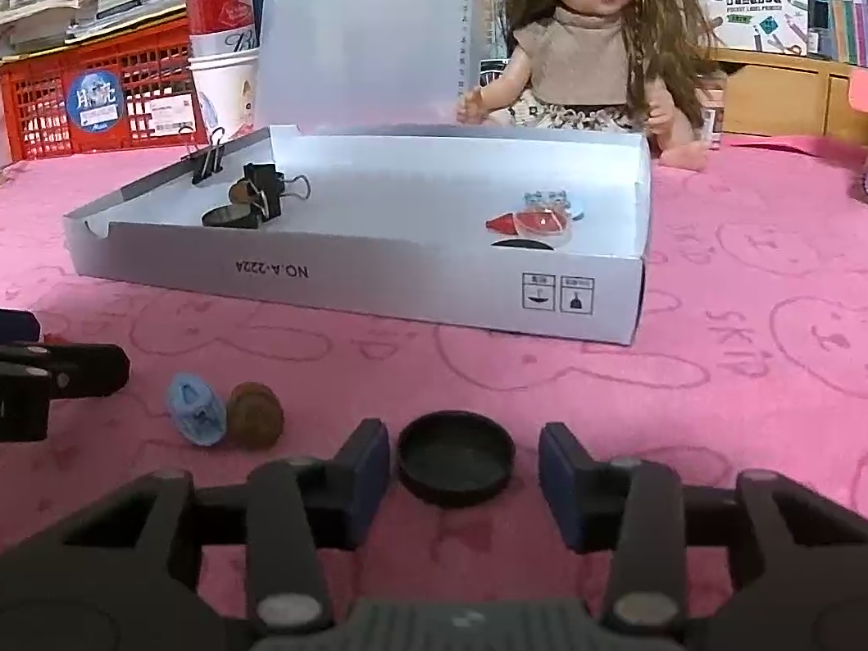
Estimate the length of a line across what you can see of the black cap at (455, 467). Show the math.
Real span ~ 2.6 cm
Edge pixels: (455, 411), (455, 508)
Span in pixels = 508 - 411 = 97 px
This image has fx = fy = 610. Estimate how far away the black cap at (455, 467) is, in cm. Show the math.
Depth = focal length * real span / span in pixels = 610 * 2.6 / 97 = 16.4 cm
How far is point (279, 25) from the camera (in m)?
0.544
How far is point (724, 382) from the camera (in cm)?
20.3
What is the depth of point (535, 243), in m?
0.291
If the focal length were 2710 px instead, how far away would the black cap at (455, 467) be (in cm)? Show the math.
Depth = focal length * real span / span in pixels = 2710 * 2.6 / 97 = 72.6 cm
